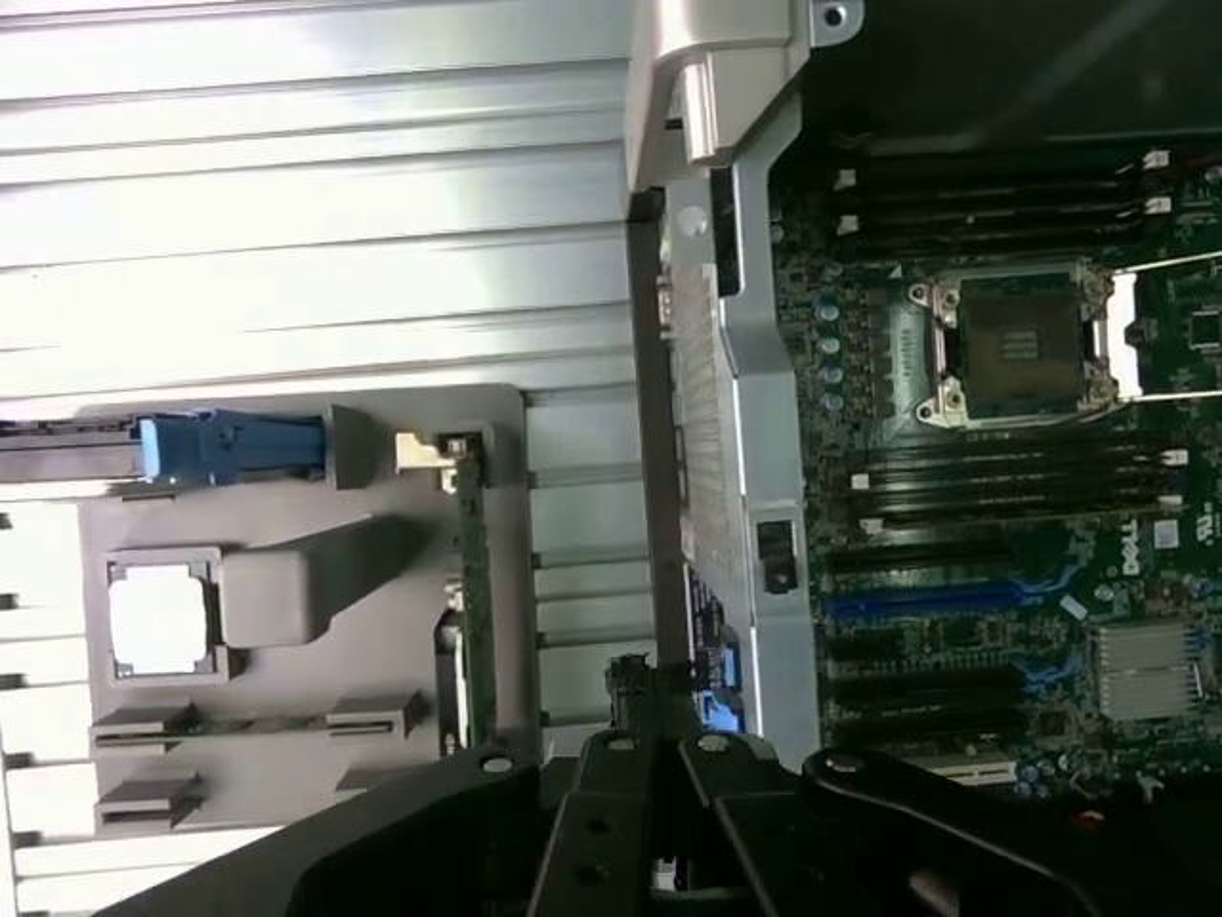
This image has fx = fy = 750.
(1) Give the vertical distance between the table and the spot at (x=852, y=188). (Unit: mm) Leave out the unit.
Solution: 22
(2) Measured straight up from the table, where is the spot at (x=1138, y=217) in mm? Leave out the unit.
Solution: 20
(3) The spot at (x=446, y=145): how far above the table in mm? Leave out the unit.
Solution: 0
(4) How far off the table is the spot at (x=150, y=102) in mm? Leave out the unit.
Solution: 0
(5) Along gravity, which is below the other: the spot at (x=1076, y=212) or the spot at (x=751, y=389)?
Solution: spot at (x=1076, y=212)
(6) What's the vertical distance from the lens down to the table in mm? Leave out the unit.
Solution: 370
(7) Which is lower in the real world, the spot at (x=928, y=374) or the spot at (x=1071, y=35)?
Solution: spot at (x=928, y=374)
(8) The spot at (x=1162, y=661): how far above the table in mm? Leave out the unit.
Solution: 17
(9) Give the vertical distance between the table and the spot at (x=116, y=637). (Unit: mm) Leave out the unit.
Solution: 27
